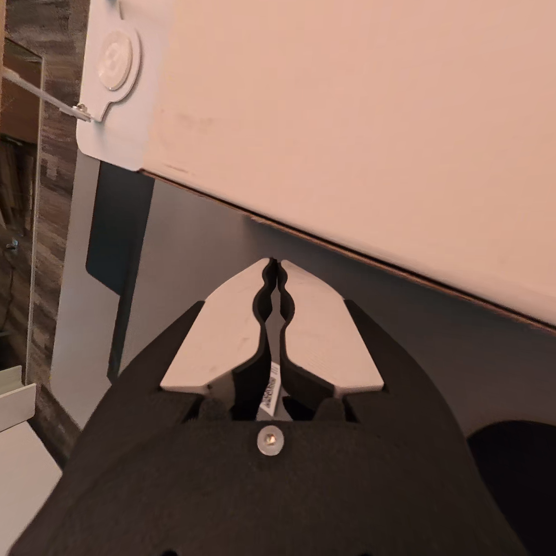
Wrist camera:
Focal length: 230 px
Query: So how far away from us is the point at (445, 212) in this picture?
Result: About 7.2cm
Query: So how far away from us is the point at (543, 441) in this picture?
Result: About 13.6cm
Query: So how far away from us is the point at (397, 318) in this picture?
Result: About 17.6cm
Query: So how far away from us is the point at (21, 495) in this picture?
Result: About 185.5cm
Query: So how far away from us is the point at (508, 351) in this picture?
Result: About 14.9cm
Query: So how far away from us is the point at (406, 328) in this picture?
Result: About 17.4cm
